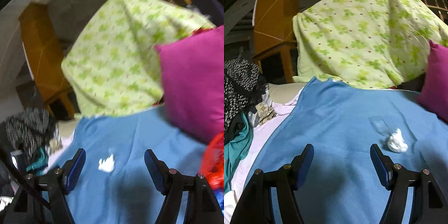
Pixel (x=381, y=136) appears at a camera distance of 30.4 centimeters.
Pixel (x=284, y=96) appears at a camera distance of 63.1 centimeters.
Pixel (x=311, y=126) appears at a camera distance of 37.8 centimeters.
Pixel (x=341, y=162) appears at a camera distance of 25.2 centimeters.
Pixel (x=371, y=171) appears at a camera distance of 21.4 centimeters.
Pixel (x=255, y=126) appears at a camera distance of 44.6 centimeters.
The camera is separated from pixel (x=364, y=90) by 63.6 centimeters.
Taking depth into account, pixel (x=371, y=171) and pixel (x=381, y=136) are 12.6 centimeters apart.
